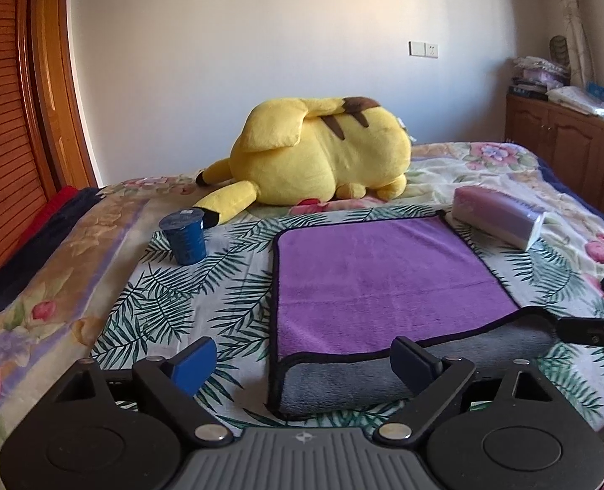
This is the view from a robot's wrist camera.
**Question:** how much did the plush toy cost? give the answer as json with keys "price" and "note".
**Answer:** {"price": null, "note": "can't tell the price from a photo"}

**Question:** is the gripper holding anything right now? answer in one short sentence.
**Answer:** no, the gripper isn't holding anything.

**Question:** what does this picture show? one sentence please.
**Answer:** a robot gripper faces a bed with a floral cover, where a purple and grey cloth lies on a leaf-print sheet near a blue tub, a purple pack and a big yellow plush toy.

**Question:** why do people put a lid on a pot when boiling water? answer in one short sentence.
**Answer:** it keeps the heat in so the water boils faster.

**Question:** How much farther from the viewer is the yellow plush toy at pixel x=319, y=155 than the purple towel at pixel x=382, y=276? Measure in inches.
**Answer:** It's 8.8 in farther away.

